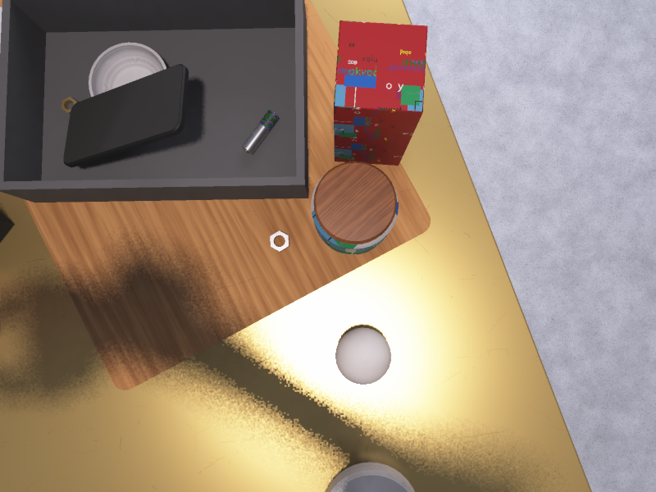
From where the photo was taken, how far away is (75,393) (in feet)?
2.038

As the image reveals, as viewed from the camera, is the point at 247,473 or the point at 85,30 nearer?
the point at 247,473

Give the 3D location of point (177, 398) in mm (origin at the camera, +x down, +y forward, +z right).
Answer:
(161, 619, -159)

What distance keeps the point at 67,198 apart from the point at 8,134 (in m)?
0.082

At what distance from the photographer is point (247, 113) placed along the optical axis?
25.28 inches

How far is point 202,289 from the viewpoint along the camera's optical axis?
628 millimetres

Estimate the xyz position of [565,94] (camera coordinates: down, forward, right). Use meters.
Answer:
(-0.398, 1.538, 0.625)

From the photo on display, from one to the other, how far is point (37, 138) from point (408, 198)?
407 millimetres

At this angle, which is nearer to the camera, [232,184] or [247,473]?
[232,184]

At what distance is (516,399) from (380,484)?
0.550 ft

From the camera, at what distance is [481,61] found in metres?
1.550

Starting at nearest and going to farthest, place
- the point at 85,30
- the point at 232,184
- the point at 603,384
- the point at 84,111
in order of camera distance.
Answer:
the point at 232,184
the point at 84,111
the point at 85,30
the point at 603,384

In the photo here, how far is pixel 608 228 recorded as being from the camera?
1.504 m

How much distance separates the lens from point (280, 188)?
0.576 m

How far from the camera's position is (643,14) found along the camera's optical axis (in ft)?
5.101

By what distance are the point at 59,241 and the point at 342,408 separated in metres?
0.355

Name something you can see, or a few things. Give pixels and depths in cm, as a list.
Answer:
- jar (354, 207): 53.4 cm
- ball (363, 356): 56.4 cm
- battery (260, 132): 62.6 cm
- nut (275, 237): 62.3 cm

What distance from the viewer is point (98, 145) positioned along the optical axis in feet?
1.904
